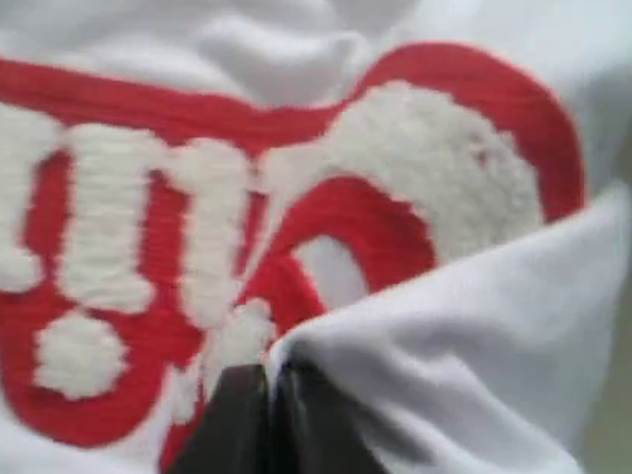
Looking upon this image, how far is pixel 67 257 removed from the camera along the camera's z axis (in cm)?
17.4

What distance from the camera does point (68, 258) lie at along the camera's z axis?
17.4cm

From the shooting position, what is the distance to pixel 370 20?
0.19 metres

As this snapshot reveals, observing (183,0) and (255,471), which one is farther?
(183,0)

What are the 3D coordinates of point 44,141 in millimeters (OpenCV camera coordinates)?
(-67, -24, 180)

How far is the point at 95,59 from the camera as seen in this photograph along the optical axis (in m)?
0.18

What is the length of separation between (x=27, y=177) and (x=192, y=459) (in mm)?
114

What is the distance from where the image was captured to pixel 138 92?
0.601ft

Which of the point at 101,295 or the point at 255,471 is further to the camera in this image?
the point at 101,295

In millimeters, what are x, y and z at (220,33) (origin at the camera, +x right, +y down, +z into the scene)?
(-24, -52, 187)

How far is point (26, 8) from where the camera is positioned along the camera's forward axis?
18.2 cm

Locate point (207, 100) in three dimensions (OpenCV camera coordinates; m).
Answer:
(-0.027, -0.034, 0.184)

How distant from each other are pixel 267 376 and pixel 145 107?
9.5cm

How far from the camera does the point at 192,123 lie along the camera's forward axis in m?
0.18

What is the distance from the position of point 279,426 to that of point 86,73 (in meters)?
0.12

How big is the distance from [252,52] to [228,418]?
11.4 centimetres

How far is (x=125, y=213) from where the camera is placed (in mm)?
177

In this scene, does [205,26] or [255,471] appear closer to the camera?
[255,471]

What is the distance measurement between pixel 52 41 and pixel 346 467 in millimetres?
141

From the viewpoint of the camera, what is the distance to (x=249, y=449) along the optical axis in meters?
0.09

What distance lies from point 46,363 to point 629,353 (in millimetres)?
144
